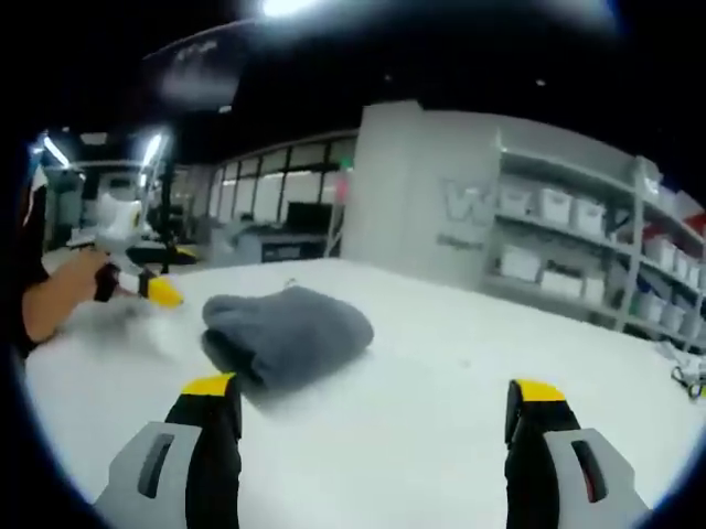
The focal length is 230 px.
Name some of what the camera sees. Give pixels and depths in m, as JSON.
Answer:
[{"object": "towel", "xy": [289, 334], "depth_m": 0.222}]

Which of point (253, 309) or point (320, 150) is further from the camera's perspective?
point (320, 150)

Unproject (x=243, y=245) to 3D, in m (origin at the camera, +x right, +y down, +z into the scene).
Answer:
(-1.238, -0.291, 2.083)

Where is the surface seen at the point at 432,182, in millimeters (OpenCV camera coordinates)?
(734, -1043, 2441)

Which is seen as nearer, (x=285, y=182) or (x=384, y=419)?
(x=384, y=419)

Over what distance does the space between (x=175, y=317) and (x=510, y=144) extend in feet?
9.776

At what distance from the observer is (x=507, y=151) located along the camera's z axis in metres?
1.507

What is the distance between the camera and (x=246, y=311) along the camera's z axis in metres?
0.251

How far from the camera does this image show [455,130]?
2245 mm

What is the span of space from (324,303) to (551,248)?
2.545m

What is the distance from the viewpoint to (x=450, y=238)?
242.8 cm

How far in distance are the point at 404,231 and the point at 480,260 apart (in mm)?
920

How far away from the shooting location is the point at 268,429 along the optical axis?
161 millimetres

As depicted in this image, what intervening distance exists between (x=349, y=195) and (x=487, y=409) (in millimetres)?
2799

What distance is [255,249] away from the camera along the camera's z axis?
204.2cm

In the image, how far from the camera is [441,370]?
30.6cm

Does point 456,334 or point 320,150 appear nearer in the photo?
point 456,334

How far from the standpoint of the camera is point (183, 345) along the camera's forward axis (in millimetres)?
236
